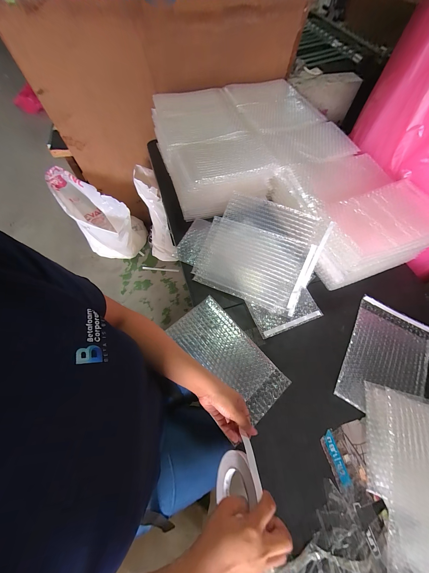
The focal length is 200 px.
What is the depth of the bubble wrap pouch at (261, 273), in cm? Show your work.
Edges: (203, 244), (306, 287)
Real size ≈ 31.6 cm
Size in pixels = √((306 - 203)² + (287 - 244)²) = 112 px
Distance = focal length × real size / size in pixels = 200 × 31.6 / 112 = 56.4 cm
